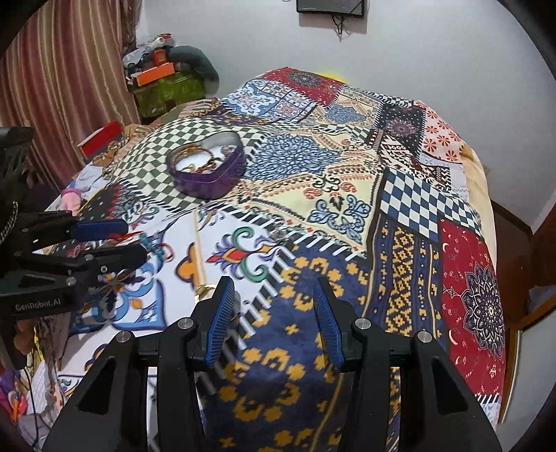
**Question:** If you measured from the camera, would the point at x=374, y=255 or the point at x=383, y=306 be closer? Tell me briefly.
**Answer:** The point at x=383, y=306.

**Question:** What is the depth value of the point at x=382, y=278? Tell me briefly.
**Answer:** Roughly 148 millimeters.

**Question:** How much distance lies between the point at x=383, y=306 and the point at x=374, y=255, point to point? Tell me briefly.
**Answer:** Close to 46 millimeters.

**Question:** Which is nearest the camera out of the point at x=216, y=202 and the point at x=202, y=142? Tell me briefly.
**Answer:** It looks like the point at x=216, y=202 is nearer.

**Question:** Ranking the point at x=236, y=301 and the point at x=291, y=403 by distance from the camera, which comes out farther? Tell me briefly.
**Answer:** Farther: the point at x=236, y=301

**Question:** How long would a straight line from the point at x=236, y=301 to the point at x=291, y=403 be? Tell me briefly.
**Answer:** I get 71 millimeters.

